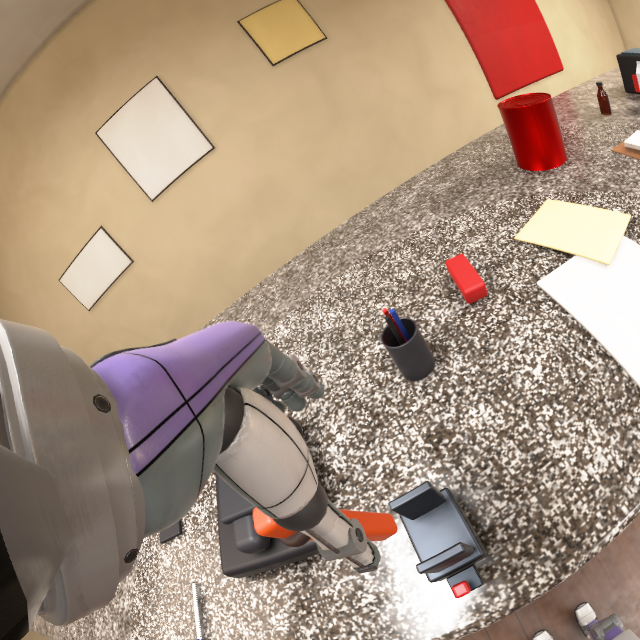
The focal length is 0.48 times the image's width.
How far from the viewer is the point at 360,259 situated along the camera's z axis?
0.95 m

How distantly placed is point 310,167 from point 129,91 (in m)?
1.11

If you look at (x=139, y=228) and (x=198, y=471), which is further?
(x=139, y=228)

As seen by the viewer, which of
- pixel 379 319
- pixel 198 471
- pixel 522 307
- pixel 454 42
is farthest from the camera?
pixel 454 42

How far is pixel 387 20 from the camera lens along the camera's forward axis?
1.16m

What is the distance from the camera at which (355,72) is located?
1319 mm

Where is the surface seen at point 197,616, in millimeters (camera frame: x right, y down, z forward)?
(-235, 569, 367)

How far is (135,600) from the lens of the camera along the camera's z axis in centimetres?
45.0

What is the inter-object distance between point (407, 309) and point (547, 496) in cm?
48.5

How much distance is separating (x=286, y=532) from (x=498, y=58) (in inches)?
101.04

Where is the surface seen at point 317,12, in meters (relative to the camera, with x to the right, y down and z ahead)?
(-0.013, -1.655, 1.083)

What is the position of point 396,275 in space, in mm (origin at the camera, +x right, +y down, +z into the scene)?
(201, -117, 792)

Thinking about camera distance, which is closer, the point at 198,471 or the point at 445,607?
the point at 198,471

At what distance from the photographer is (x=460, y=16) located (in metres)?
1.15

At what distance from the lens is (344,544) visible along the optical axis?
0.337 feet

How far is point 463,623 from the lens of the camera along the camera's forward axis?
8.69 inches

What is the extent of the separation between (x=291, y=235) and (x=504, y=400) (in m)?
1.53

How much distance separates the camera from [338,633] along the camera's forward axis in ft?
0.92

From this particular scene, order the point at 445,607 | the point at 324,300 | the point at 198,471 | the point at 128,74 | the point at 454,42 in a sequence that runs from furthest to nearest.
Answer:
the point at 454,42
the point at 128,74
the point at 324,300
the point at 445,607
the point at 198,471

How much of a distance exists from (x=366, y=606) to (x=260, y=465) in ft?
1.40

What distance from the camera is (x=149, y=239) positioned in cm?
153.3

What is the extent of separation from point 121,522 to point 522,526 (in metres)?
0.44

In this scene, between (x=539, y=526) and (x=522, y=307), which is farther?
(x=522, y=307)
